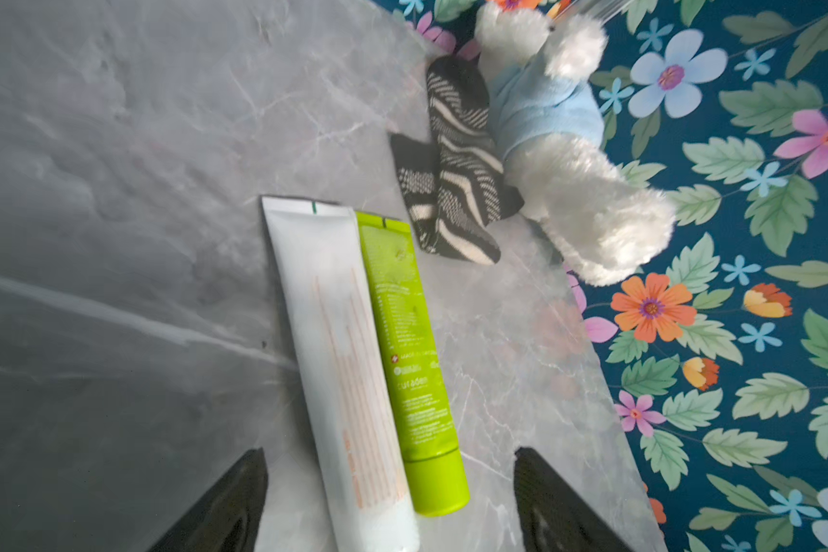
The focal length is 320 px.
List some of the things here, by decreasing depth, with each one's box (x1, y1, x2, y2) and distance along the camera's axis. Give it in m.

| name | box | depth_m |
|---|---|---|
| white plush toy | [476, 2, 675, 285] | 0.303 |
| black striped sock | [390, 56, 523, 265] | 0.249 |
| green tube | [357, 212, 470, 516] | 0.153 |

